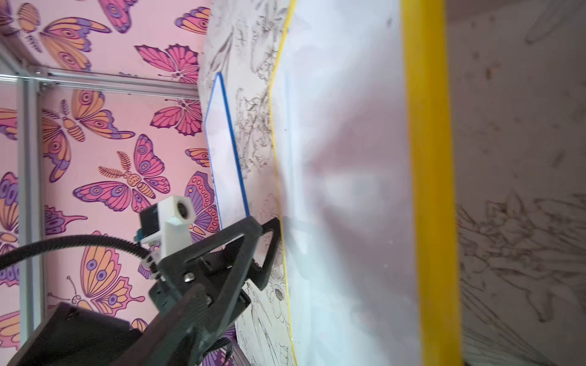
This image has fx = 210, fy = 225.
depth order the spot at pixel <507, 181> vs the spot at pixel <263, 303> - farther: The spot at pixel <263, 303>
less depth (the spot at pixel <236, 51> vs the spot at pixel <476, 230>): The spot at pixel <476, 230>
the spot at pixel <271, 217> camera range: 0.281 m
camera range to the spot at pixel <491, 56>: 0.084 m
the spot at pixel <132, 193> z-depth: 0.562 m
